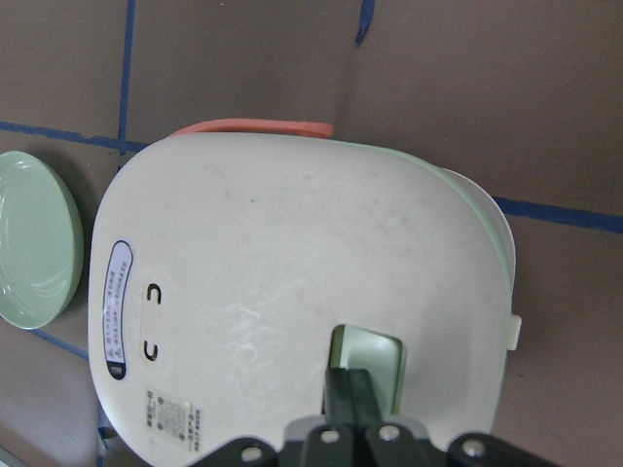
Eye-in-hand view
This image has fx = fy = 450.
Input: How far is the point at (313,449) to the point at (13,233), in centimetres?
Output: 57.3 centimetres
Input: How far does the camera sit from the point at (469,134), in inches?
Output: 11.9 inches
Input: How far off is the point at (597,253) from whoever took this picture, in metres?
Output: 0.275 metres
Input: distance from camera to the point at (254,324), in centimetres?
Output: 19.8 centimetres
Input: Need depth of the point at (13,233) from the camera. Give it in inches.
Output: 21.4 inches
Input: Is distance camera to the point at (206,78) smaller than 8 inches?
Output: No
